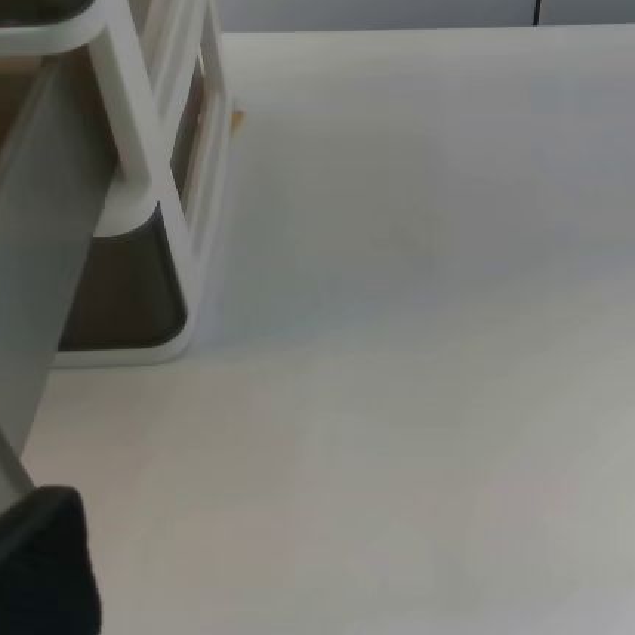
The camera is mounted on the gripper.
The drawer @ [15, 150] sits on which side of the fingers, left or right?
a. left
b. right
a. left
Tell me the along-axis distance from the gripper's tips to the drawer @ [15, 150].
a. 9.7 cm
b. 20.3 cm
b. 20.3 cm
